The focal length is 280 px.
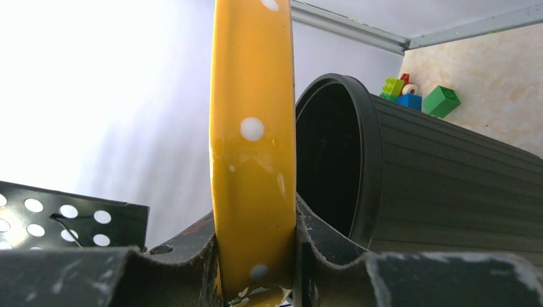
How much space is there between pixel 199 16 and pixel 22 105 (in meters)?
0.38

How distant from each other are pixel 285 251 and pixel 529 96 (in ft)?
1.36

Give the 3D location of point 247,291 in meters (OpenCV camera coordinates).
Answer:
(-0.008, 0.046, 0.094)

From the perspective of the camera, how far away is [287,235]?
0.09 m

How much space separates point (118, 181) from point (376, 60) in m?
0.63

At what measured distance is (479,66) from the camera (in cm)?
41.2

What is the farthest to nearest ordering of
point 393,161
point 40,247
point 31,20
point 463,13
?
point 31,20
point 463,13
point 40,247
point 393,161

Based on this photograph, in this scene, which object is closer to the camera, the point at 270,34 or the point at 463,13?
the point at 270,34

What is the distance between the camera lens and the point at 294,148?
0.09 m

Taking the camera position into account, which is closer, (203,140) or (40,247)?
(40,247)

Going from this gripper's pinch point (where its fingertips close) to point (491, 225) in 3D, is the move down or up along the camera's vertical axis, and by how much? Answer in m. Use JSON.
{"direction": "down", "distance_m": 0.039}

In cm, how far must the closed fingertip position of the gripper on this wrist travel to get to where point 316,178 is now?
25.6

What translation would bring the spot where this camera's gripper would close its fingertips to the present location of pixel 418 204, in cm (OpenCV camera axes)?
(11.3, 1.6, 5.6)

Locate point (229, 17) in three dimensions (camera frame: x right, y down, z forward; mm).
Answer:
(-13, -41, 82)

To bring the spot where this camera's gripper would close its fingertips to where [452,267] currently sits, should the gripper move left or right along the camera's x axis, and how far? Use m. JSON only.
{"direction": "right", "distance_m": 0.026}

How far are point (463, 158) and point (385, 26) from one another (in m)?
0.44

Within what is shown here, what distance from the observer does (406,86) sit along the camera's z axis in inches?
20.82

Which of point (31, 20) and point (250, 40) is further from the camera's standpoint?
point (31, 20)

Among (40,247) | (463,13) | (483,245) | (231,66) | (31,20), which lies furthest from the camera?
(31,20)

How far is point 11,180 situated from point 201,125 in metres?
0.39

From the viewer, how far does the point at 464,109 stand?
0.42m

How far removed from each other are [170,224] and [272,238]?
0.59 m

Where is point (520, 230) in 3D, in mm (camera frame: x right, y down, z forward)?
(224, 68, 246)

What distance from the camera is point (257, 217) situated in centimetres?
8.7

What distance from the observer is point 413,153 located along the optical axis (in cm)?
21.3

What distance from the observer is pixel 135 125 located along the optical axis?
0.56 meters

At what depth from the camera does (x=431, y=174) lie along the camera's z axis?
21.3 cm
